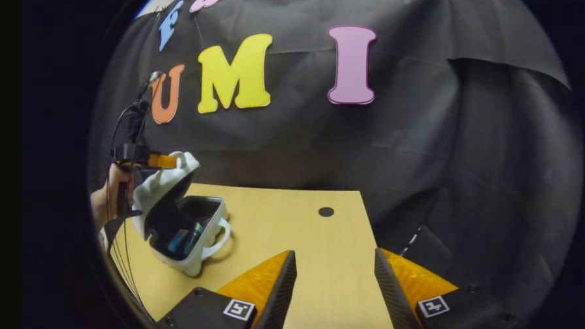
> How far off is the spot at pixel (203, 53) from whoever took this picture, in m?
Approx. 0.702m.
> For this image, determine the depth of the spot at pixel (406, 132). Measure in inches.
Approx. 28.4in.
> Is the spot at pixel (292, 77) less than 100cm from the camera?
Yes.
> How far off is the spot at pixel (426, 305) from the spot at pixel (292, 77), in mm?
Approx. 779mm.
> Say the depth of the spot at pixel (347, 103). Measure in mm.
Approx. 710mm.
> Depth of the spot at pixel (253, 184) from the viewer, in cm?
Approx. 90.0cm.
